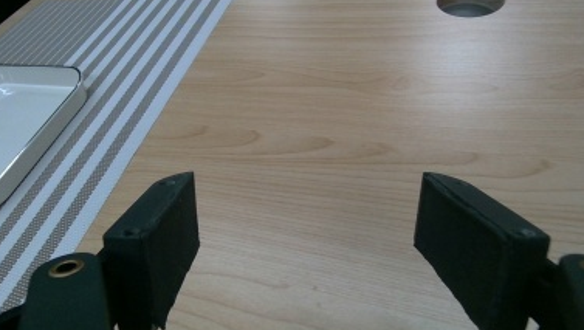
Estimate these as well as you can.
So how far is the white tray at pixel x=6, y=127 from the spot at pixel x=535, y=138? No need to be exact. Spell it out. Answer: four hundred millimetres
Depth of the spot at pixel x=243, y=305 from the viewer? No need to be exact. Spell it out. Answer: one hundred sixty-four millimetres
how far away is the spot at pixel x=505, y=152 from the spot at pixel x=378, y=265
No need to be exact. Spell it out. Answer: ninety-nine millimetres
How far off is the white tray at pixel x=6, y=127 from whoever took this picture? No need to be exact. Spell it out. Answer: two hundred eighty-seven millimetres
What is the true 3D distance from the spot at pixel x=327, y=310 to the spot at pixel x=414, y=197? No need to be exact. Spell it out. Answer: seventy-six millimetres
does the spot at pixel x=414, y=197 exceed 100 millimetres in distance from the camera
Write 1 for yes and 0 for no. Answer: 1
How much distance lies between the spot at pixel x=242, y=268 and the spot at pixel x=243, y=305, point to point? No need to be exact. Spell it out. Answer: nineteen millimetres
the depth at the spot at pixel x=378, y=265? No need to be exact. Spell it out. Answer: one hundred sixty-six millimetres
